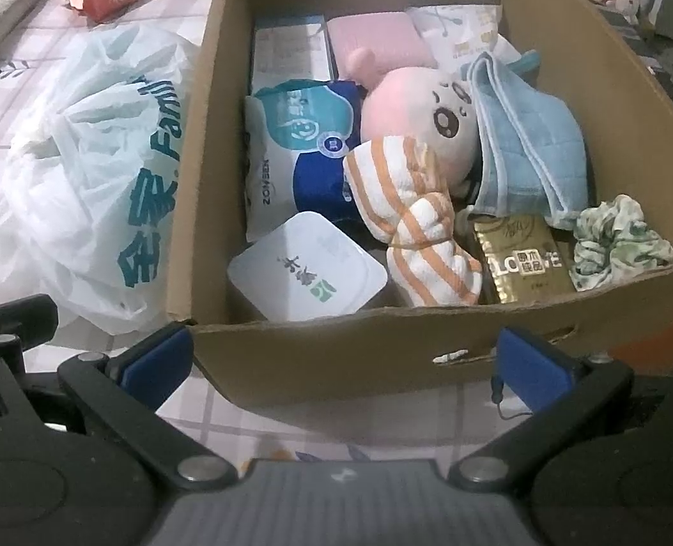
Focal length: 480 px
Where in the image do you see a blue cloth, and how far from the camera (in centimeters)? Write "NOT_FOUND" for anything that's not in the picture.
(528, 147), 27.6 centimetres

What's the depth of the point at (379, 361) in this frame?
The depth is 21.2 centimetres.

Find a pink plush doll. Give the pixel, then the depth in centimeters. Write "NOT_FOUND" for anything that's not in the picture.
(420, 128), 26.1 centimetres

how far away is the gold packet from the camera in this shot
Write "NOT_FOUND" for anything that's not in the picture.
The gold packet sits about 26.2 centimetres away.

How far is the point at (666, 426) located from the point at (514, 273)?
roughly 20.7 centimetres

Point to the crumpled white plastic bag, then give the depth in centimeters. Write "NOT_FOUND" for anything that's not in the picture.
(94, 173), 22.0 centimetres

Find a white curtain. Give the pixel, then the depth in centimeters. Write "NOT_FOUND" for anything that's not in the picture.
NOT_FOUND

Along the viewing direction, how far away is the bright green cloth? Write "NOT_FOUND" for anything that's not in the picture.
NOT_FOUND

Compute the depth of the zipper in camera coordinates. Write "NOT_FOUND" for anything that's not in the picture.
NOT_FOUND

